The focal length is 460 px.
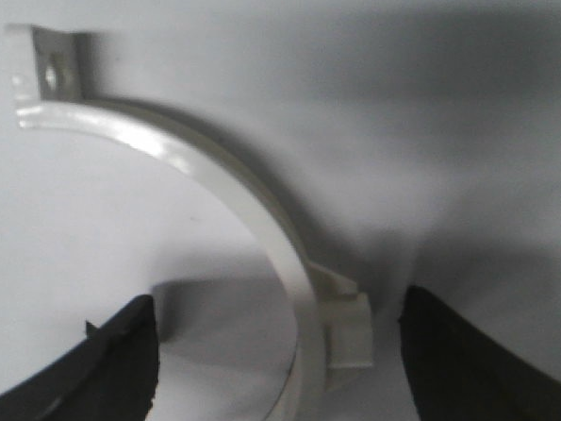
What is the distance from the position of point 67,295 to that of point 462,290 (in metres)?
0.11

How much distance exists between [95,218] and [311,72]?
69 millimetres

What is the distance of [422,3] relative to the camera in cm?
11.4

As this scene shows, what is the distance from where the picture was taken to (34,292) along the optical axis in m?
0.13

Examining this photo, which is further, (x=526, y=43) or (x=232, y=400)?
(x=232, y=400)

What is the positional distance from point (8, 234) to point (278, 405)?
3.44 inches

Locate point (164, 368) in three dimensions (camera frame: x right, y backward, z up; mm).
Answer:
(-33, -135, -45)

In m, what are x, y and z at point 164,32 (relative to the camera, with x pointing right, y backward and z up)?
(-0.028, -0.114, 0.044)

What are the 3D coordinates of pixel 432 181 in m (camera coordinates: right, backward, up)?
(0.040, -0.124, 0.008)

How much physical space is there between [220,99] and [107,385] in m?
0.07

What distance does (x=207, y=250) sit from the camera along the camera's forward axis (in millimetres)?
127

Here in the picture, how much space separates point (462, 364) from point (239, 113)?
0.249ft

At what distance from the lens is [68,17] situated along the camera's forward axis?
11.3 centimetres

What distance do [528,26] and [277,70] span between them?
0.207 feet

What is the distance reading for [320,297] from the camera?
0.385ft

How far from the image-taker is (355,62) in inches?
4.59

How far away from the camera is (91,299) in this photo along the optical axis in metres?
0.13

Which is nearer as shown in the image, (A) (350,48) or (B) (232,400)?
(A) (350,48)

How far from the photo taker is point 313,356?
0.11 meters

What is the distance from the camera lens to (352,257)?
128 millimetres

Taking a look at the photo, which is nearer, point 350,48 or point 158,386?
point 350,48
